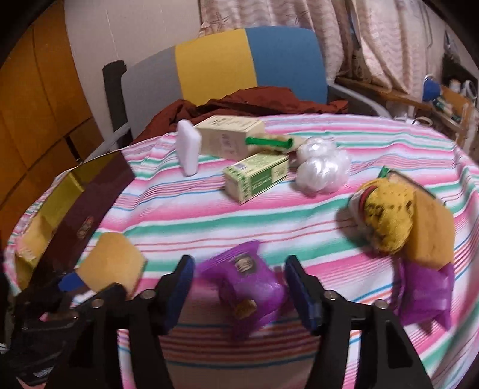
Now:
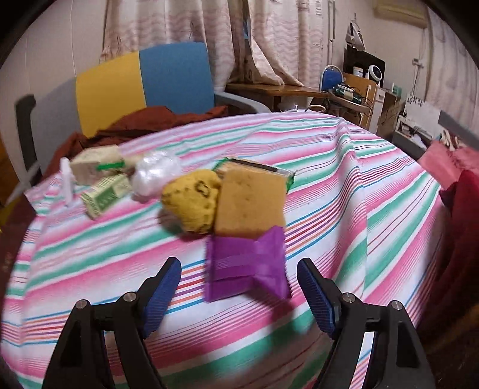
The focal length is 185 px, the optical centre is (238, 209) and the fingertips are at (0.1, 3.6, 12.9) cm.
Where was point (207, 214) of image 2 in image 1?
[406, 237]
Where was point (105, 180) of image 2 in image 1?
[259, 157]
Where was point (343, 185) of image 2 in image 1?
[473, 228]
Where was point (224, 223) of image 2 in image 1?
[422, 251]
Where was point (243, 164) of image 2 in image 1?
[407, 181]
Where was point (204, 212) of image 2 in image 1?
[406, 234]
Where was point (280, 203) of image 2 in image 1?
[451, 239]
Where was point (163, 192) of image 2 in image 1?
[366, 199]
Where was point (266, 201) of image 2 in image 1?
[444, 235]
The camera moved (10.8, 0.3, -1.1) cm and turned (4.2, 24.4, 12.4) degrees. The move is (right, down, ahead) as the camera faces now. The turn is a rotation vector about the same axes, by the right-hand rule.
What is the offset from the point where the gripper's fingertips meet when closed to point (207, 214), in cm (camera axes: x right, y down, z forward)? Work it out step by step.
Same point in image 1: (406, 237)
Lens distortion: too large to triangulate
Depth ≈ 15.3 cm
Right of the camera = (x - centre x) × depth / focal length = (207 - 238) × 15.3 / 185 = -2.6 cm
Down from the camera = (y - centre y) × depth / focal length = (214 - 209) × 15.3 / 185 = 0.4 cm
Offset = (right, down, depth) - fingertips = (-2.6, 0.4, 15.3) - (0.1, 3.6, 12.9) = (-2.7, -3.2, 2.4) cm
Would closing now pinch that exact spot? no
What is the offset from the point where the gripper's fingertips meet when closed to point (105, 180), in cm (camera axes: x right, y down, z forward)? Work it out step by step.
Same point in image 1: (259, 157)
Lens distortion: too large to triangulate
Depth ≈ 20.0 cm
Right of the camera ≈ -17.9 cm
Down from the camera ≈ -3.9 cm
Offset = (right, down, depth) - fingertips = (-17.9, -3.9, 20.0) - (0.1, 3.6, 12.9) = (-18.0, -7.5, 7.1) cm
Would closing now pinch that exact spot? no
